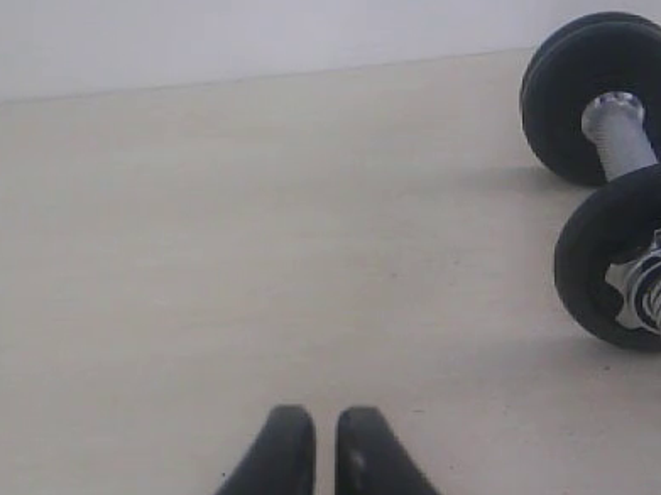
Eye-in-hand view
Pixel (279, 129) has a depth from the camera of 60.2 cm.
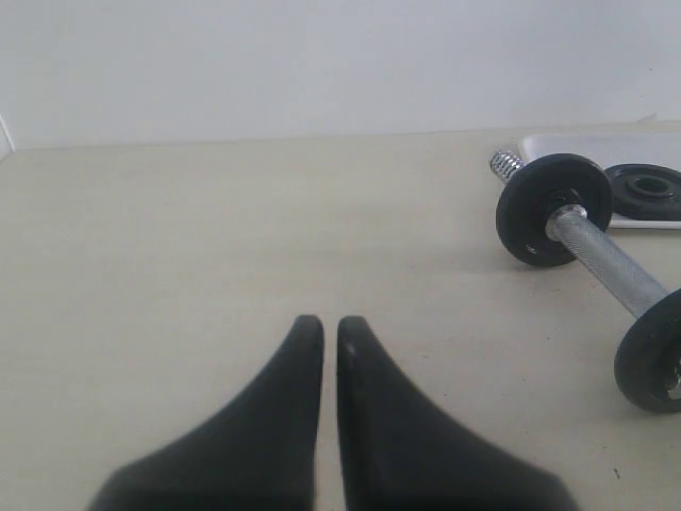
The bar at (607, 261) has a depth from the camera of 31.5 cm.
